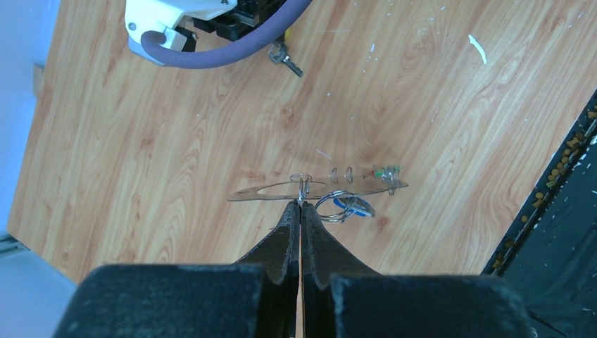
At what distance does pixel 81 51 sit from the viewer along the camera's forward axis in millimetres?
473

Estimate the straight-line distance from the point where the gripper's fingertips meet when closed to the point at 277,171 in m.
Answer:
0.24

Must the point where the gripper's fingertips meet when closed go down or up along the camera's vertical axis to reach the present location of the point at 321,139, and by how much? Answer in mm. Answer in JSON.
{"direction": "up", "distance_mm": 56}

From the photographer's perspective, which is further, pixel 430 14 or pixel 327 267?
pixel 430 14

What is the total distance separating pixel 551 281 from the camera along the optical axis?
303 mm

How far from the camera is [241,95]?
1.297ft

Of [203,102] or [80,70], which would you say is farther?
[80,70]

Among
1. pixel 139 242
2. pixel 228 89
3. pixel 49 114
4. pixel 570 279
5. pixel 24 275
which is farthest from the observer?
pixel 24 275

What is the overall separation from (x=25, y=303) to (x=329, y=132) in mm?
585

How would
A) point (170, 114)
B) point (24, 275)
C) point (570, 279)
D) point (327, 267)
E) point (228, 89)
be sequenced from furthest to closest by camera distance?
point (24, 275)
point (170, 114)
point (228, 89)
point (570, 279)
point (327, 267)

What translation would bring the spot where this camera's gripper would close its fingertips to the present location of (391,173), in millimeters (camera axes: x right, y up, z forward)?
(101, 15, 195)

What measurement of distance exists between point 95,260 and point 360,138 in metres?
0.48

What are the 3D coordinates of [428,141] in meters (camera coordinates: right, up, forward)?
(0.136, 0.033, 0.331)

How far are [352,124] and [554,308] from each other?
0.28 meters

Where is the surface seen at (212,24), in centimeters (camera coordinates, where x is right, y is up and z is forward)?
(-7.7, 12.4, 25.5)

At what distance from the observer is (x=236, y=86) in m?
0.40

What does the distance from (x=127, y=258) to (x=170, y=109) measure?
24.8cm

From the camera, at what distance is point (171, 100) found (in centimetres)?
42.9

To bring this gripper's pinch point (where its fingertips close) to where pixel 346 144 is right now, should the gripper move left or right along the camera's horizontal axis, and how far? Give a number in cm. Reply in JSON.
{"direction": "right", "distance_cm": 5.2}

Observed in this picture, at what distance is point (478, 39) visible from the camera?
30.8 cm

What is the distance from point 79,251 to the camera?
0.51 m

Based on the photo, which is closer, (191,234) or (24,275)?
(191,234)

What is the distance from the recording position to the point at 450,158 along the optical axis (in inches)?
12.83

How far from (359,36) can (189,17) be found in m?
0.19

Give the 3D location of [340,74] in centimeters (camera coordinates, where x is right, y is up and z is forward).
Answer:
(4.2, 11.3, 35.4)

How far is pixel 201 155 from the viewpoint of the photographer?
0.42 m

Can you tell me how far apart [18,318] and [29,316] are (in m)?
0.01
